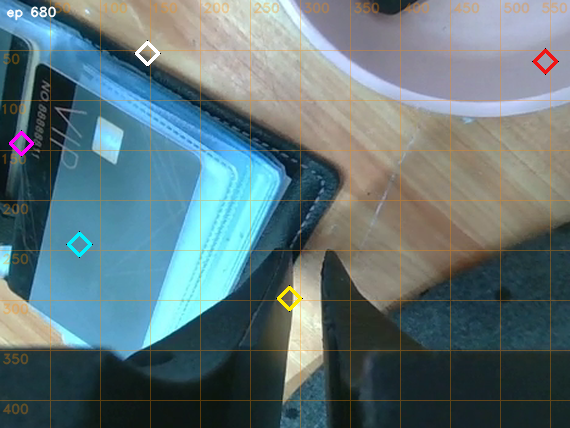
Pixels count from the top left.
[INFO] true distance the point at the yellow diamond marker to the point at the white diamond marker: 3 inches
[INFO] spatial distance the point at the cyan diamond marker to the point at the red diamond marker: 5 inches
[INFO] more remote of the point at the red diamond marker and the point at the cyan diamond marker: the point at the cyan diamond marker
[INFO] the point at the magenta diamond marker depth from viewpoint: 6 inches
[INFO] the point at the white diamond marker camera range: 6 inches
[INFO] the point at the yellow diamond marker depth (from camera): 6 inches
